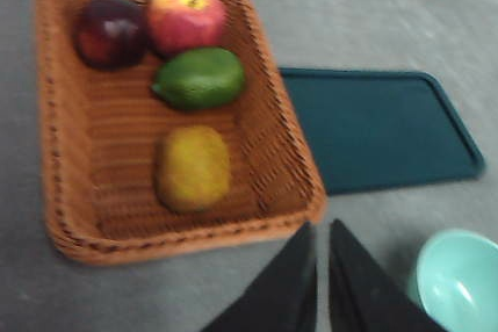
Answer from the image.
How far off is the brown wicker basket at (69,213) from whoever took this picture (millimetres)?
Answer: 332 mm.
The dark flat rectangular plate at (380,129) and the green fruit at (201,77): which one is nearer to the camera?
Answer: The green fruit.
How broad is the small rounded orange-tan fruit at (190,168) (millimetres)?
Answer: 56 mm.
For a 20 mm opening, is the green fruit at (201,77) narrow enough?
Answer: No.
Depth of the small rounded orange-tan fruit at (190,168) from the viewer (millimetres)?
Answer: 395 mm.
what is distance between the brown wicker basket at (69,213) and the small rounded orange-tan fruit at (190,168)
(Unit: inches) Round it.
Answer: 4 in.
